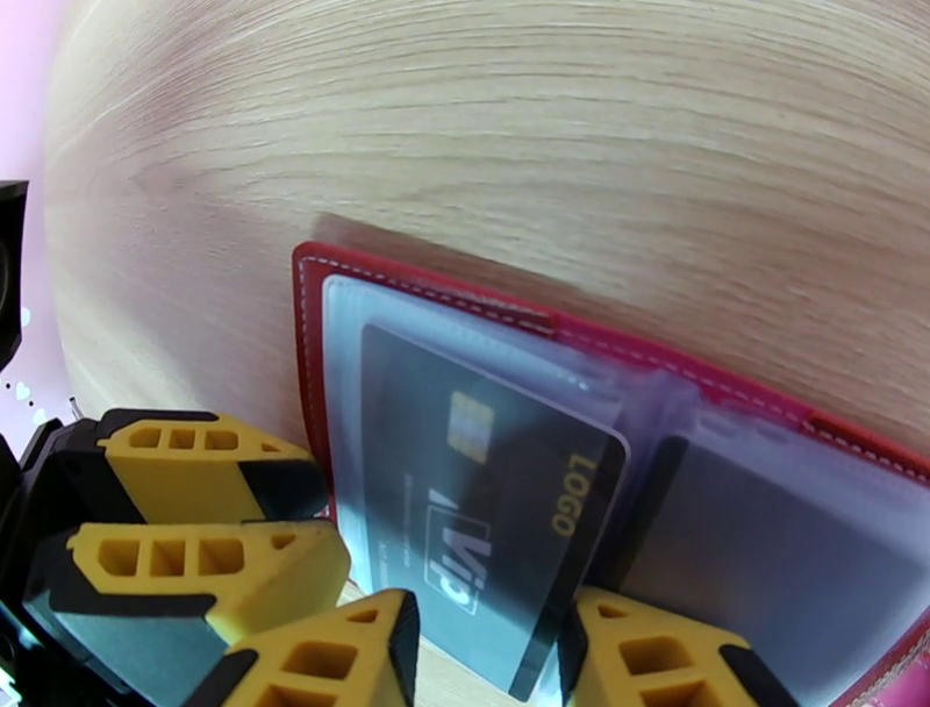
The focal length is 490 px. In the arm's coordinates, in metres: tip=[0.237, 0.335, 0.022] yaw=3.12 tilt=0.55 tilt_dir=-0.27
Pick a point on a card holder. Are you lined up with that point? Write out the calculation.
Card holder: pixel (430, 295)
Spot straight below the gripper: (498, 602)
Error right in the picture ≈ -0.017 m
Error up in the picture ≈ 0.060 m
Picture right, in the arm's axes = (cos(yaw), sin(yaw)) = (cos(3.12), sin(3.12)) = (-1.000, 0.022)
Picture up, in the arm's axes = (-sin(yaw), cos(yaw)) = (-0.022, -1.000)
Move = error right × picture right + error up × picture up = -0.017 × (-1.000, 0.022) + 0.060 × (-0.022, -1.000) = (0.016, -0.060) m
Target = tip + move = (0.237, 0.335) + (0.016, -0.060) = (0.253, 0.275) m
Distance to move = √(0.016² + (-0.060)²) = 0.062 m
Lined up (within 0.02 m)? 0.062 ≥ 0.02, so no
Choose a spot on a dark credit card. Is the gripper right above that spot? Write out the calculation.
Dark credit card: pixel (489, 487)
Spot straight below the gripper: (498, 602)
Error right in the picture ≈ -0.002 m
Error up in the picture ≈ 0.029 m
Picture right, in the arm's axes = (cos(yaw), sin(yaw)) = (cos(3.12), sin(3.12)) = (-1.000, 0.022)
Picture up, in the arm's axes = (-sin(yaw), cos(yaw)) = (-0.022, -1.000)
Move = error right × picture right + error up × picture up = -0.002 × (-1.000, 0.022) + 0.029 × (-0.022, -1.000) = (0.001, -0.029) m
Target = tip + move = (0.237, 0.335) + (0.001, -0.029) = (0.238, 0.306) m
Distance to move = √(0.001² + (-0.029)²) = 0.029 m
Lined up (within 0.02 m)? 0.029 ≥ 0.02, so no
